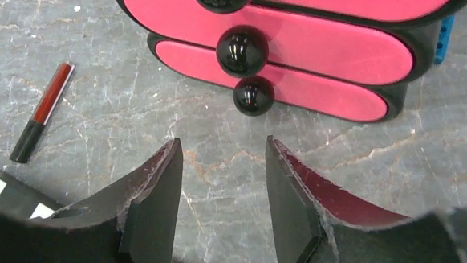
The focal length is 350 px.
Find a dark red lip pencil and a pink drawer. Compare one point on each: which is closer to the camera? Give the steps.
Dark red lip pencil: at (29, 138), depth ≈ 30.9 cm
Pink drawer: at (357, 54), depth ≈ 18.3 cm
Compare the depths: 18.3 < 30.9
Closer: pink drawer
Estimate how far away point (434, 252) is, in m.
0.03
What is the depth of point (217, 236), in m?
0.25
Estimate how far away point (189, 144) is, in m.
0.29
